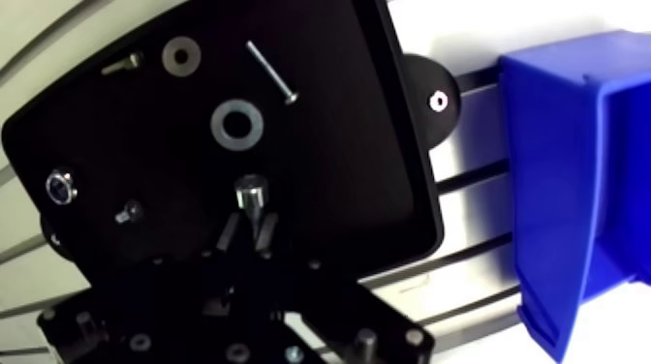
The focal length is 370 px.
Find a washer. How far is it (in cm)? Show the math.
Position in the image: (238, 144)
Edge pixels: (211, 124), (263, 124)
Size in pixels = 263 − 211 = 52 px
Real size ≈ 2.3 cm
Distance = focal length × real size ÷ size in pixels = 370 × 2.3 ÷ 52 = 16.4 cm
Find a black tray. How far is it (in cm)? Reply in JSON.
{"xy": [113, 127], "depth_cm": 15.6}
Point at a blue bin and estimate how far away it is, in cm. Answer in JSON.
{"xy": [574, 82], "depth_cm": 9.6}
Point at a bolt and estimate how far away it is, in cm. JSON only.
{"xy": [290, 95], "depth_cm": 15.0}
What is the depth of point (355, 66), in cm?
14.9
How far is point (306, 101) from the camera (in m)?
0.156
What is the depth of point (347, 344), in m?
0.102
